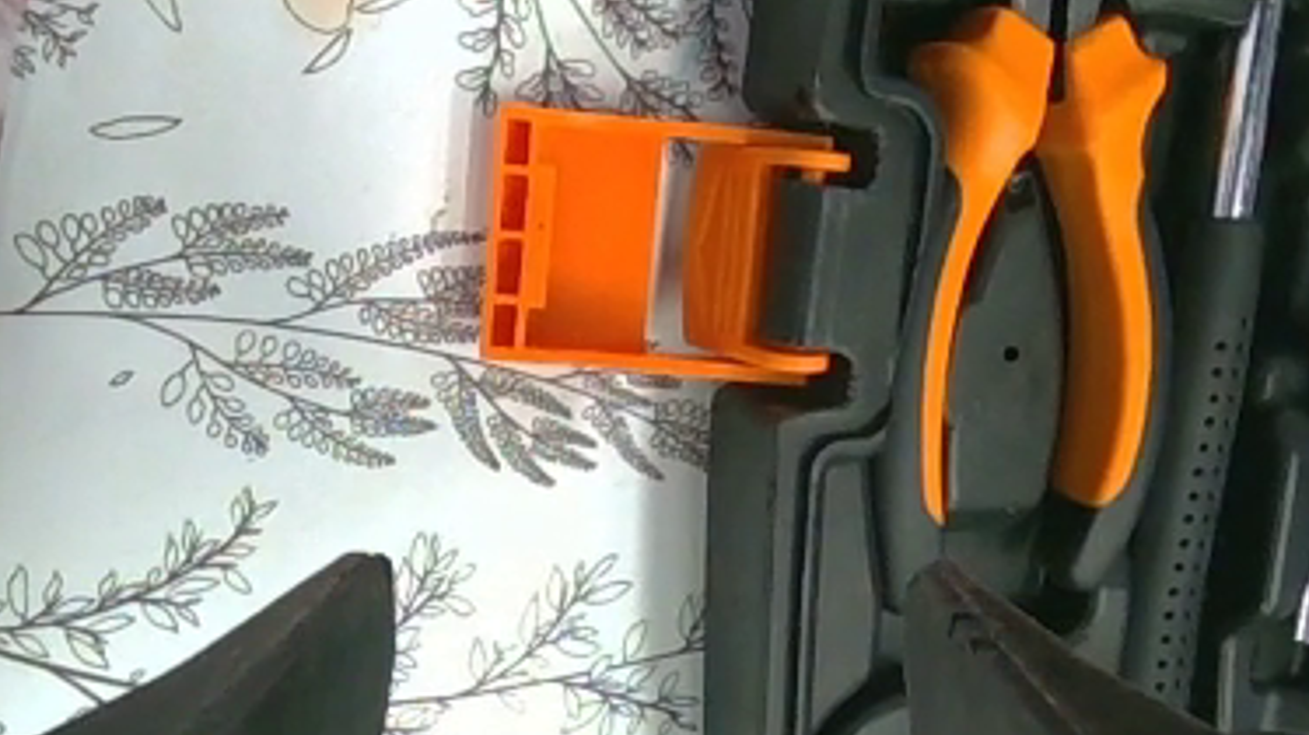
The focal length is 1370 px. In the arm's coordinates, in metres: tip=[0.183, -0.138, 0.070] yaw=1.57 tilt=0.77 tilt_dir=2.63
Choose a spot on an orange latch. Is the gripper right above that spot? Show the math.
Orange latch: at (579, 176)
Where the gripper would land: (468, 460)
Offset right in the image ≈ 0.015 m
Offset up in the image ≈ 0.042 m
Image right, in the arm's axes = (cos(yaw), sin(yaw)) = (cos(1.57), sin(1.57)) = (0.001, 1.000)
Image up, in the arm's axes = (-sin(yaw), cos(yaw)) = (-1.000, 0.001)
Move = offset right × image right + offset up × image up = 0.015 × (0.001, 1.000) + 0.042 × (-1.000, 0.001) = (-0.042, 0.015) m
Goal = tip + move = (0.183, -0.138) + (-0.042, 0.015) = (0.141, -0.123) m
Length of the move = √((-0.042)² + 0.015²) = 0.045 m
Lined up (within 0.02 m)? 0.045 ≥ 0.02, so no
